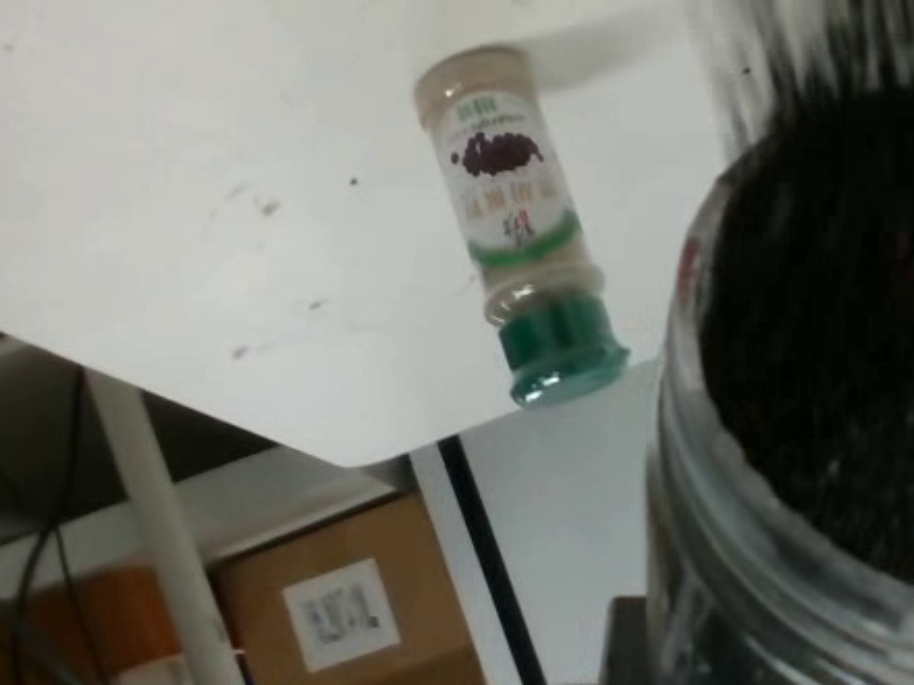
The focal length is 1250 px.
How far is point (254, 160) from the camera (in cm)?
39.2
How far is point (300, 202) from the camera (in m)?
0.430
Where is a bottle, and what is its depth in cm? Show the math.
Pixel: (482, 119)
Opposite edges: (463, 53), (577, 395)
Size in the image = √((577 − 463)² + (395 − 53)²) = 360 px
Actual size ≈ 10.6 cm
Depth = focal length × actual size / size in the image = 1250 × 10.6 / 360 = 36.8 cm
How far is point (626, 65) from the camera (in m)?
0.418
